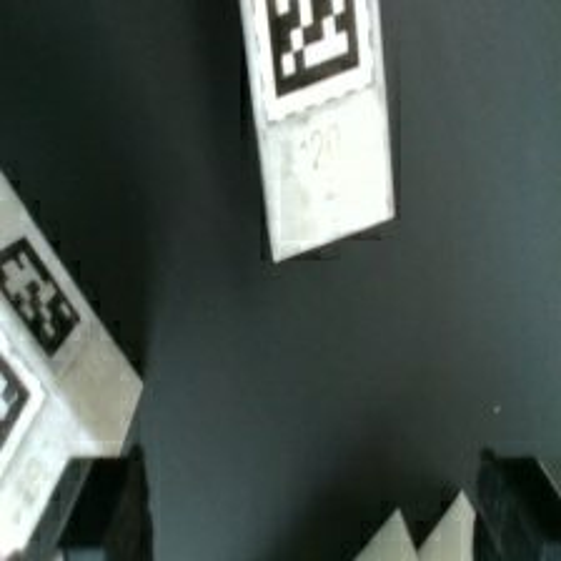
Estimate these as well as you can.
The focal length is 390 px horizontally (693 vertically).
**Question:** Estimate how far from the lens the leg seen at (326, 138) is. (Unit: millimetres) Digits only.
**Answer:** 91

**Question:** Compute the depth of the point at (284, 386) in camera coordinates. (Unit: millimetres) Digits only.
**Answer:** 130

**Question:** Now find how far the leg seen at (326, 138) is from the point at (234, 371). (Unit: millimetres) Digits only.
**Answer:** 58

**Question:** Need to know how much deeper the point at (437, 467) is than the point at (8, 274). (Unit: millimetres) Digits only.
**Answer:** 44

